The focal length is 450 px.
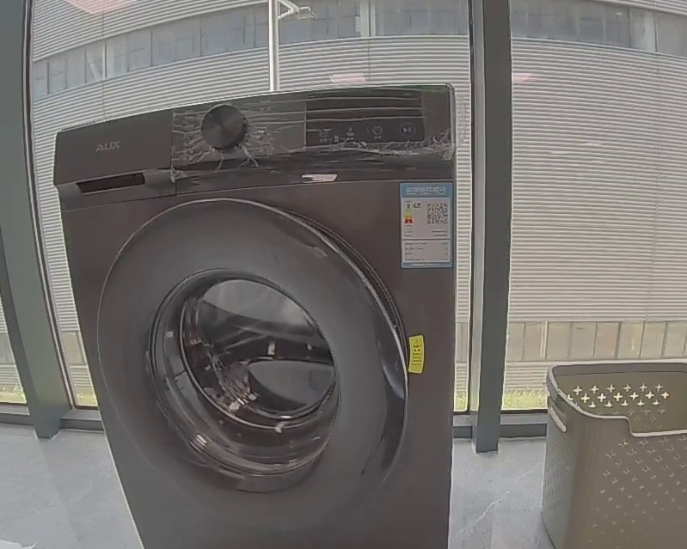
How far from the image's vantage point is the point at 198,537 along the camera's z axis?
709mm

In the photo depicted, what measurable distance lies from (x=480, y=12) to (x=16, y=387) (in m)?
1.986

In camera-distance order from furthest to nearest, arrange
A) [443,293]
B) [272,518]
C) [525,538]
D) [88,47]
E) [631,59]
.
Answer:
[88,47]
[631,59]
[525,538]
[272,518]
[443,293]

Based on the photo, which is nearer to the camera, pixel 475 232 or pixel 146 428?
pixel 146 428

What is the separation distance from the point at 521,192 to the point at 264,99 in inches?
30.79

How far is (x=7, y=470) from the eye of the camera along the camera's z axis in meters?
1.143

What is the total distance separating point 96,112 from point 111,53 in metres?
0.181

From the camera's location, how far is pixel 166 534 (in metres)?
0.719

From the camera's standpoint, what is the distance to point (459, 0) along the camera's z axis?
109.6cm

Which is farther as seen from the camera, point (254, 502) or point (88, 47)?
point (88, 47)

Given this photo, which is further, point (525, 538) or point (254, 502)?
point (525, 538)

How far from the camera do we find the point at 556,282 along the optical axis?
1147 mm

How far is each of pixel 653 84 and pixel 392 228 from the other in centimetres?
100.9

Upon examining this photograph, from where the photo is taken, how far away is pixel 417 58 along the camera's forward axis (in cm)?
113.7

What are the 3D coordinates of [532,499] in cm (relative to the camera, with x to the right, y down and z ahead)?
(44.2, 52.4, 90.5)

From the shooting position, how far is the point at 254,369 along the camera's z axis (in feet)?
2.202

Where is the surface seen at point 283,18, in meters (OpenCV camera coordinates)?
(-0.173, -0.704, 1.165)

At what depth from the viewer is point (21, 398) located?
5.030 ft

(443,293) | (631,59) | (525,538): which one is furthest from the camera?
(631,59)

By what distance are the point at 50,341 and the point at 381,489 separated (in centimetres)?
133.2

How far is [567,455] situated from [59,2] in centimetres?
188.1

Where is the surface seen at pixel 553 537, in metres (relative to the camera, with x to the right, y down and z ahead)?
(0.422, 0.528, 0.744)

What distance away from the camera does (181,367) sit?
0.667m
